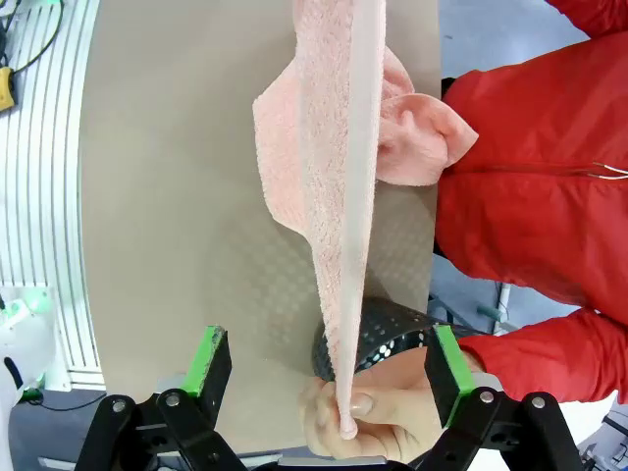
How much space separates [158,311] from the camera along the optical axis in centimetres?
51.9

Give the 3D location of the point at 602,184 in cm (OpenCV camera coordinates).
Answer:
(34.1, -6.7, 31.9)

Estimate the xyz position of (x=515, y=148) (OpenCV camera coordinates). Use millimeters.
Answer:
(287, -133, 442)

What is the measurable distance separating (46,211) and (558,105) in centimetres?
88.1

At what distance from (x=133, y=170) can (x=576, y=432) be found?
5.706ft

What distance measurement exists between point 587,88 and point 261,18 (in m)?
0.49

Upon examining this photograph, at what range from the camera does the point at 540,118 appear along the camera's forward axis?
0.40 m

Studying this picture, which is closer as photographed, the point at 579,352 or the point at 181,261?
the point at 579,352

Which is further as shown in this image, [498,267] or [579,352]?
[498,267]

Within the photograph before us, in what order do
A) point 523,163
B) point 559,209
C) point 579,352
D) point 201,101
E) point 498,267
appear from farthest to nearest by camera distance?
point 498,267
point 201,101
point 523,163
point 559,209
point 579,352

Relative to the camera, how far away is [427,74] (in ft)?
1.90

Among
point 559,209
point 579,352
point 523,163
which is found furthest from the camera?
point 523,163

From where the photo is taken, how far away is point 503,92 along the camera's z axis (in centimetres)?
46.7

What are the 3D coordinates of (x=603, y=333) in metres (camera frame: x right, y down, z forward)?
(0.363, 0.115, 0.331)

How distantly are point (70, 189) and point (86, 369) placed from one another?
385 millimetres

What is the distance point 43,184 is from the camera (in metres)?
0.55

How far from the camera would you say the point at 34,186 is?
54.3cm

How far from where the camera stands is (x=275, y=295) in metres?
0.57

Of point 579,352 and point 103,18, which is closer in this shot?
point 579,352

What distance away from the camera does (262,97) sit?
1.595 feet

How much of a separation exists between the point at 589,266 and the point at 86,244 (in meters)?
0.70

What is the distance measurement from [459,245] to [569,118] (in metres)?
0.32

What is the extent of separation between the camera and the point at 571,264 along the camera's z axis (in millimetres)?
374
